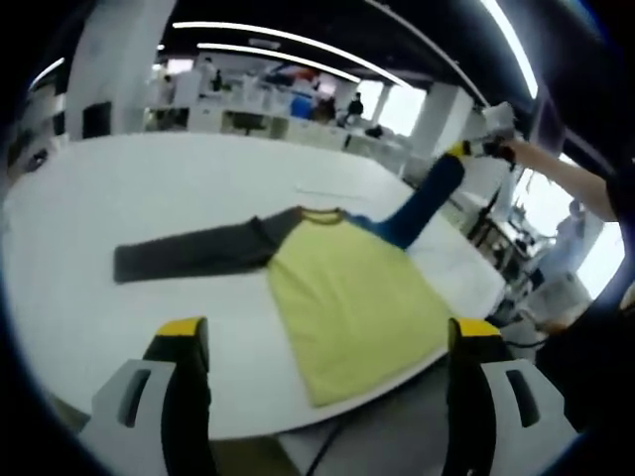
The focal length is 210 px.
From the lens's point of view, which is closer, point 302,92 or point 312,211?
point 312,211

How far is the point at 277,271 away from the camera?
35.9cm

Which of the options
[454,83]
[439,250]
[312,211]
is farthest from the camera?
[454,83]

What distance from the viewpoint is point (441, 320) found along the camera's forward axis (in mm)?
376

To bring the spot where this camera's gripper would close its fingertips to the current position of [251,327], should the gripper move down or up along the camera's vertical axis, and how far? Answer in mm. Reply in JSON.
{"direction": "down", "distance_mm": 84}

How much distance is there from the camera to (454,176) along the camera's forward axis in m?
0.409

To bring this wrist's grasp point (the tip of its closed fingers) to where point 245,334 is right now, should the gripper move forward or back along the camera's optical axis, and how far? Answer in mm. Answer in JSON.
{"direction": "forward", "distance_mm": 126}

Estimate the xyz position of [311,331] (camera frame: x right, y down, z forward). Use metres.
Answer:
(-0.023, 0.147, 0.288)

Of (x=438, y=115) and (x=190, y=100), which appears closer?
(x=190, y=100)

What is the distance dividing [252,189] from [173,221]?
252mm

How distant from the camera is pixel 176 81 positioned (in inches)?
54.62

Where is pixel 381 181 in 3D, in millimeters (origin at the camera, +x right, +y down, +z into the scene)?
(277, -252, 1019)

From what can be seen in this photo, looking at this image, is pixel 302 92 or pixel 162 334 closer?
pixel 162 334

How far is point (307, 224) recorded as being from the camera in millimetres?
505

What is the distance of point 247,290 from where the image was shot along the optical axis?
31.2cm

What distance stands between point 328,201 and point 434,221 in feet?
1.623

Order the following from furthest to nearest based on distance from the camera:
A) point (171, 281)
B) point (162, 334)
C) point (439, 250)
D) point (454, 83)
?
point (454, 83) > point (439, 250) > point (171, 281) > point (162, 334)

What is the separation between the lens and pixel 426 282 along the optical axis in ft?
1.535

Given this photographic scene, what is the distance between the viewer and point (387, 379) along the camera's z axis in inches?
9.85

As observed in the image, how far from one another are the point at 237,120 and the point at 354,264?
10.293 ft

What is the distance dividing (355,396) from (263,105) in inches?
103.00

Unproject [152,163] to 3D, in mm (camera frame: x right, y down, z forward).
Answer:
(-591, -234, 505)

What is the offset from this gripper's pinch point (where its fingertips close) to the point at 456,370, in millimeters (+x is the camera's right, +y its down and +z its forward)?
(62, 13, -57)

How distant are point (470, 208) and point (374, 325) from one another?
8.067ft

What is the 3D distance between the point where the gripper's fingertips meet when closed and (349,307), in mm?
240

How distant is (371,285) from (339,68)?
6771 millimetres

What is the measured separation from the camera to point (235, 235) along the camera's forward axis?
39.4 centimetres
